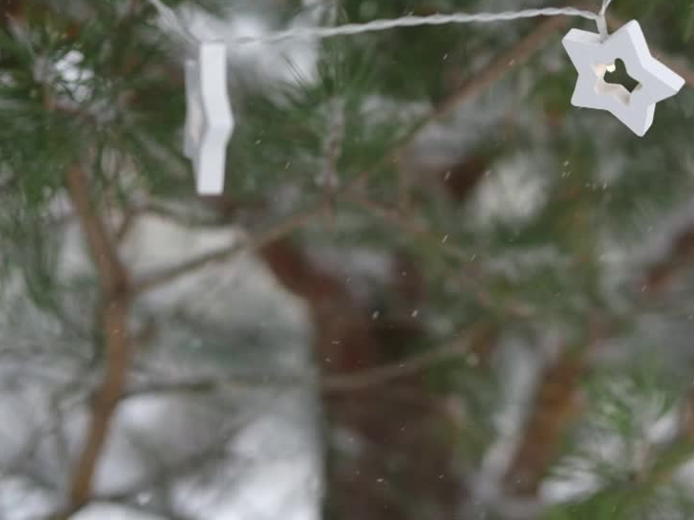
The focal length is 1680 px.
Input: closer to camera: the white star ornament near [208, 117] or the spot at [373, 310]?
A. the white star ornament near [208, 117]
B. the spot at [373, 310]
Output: A
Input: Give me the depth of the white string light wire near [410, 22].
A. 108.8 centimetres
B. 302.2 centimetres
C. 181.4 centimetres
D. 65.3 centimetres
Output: D
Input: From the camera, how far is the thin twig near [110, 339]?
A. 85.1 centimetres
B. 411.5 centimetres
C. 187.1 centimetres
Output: A
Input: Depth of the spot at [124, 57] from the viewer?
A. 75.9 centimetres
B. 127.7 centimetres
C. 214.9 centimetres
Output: A
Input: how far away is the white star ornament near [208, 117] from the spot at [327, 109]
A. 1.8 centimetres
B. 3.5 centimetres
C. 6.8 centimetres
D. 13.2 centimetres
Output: D
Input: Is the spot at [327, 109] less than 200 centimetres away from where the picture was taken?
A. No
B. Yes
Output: B
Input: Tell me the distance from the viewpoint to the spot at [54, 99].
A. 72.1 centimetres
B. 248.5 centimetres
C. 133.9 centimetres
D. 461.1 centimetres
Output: A
